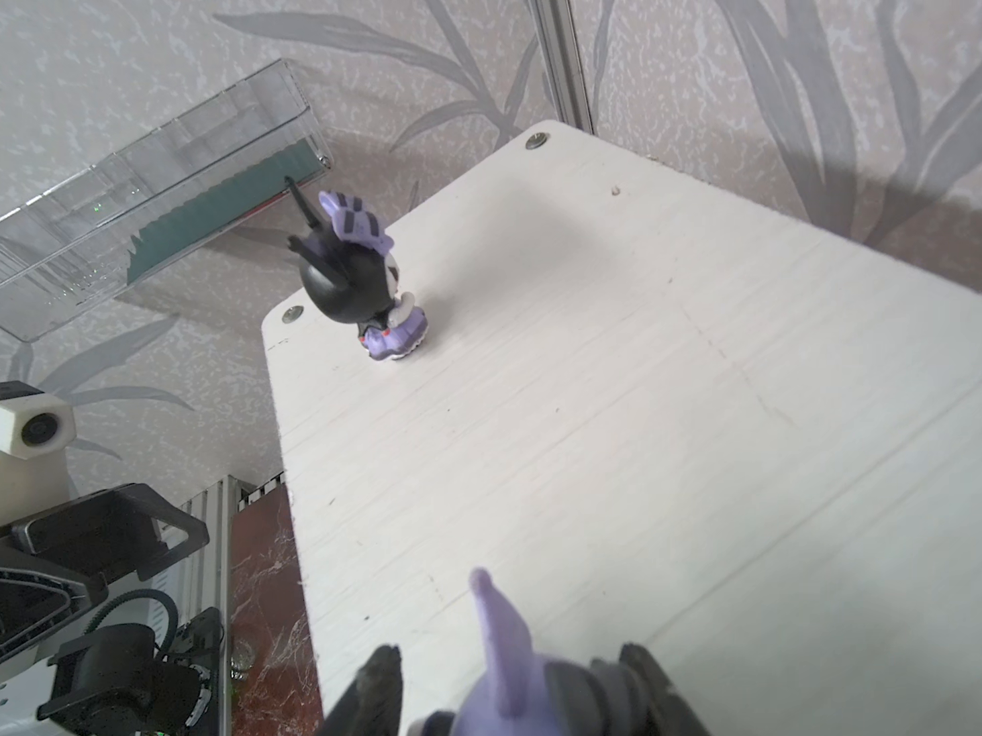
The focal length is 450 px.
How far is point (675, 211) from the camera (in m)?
0.179
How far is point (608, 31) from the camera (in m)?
0.500
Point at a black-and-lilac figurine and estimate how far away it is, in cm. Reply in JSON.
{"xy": [352, 270], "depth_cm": 15.2}
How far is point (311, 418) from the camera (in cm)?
19.0
